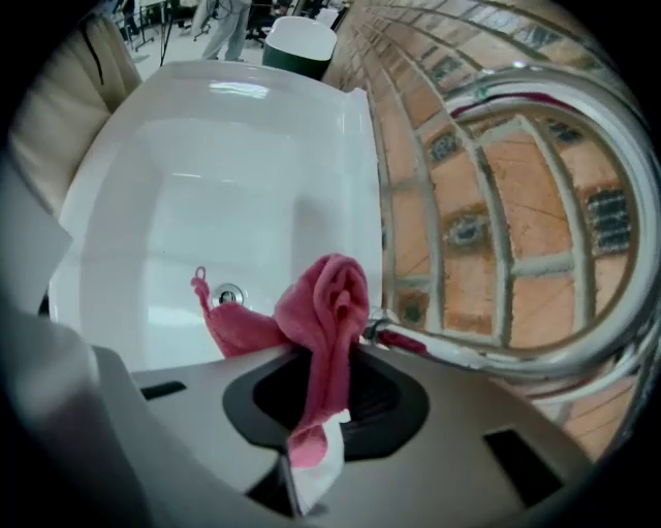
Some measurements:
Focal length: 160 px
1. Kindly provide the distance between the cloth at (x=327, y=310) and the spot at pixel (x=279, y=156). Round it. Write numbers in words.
Twenty-six centimetres
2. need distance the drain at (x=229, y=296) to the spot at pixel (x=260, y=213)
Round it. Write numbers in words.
Twelve centimetres
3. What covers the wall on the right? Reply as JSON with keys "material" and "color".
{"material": "tile", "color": "orange-brown"}
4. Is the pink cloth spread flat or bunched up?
Bunched up
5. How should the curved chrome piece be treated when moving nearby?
Avoid bumping it
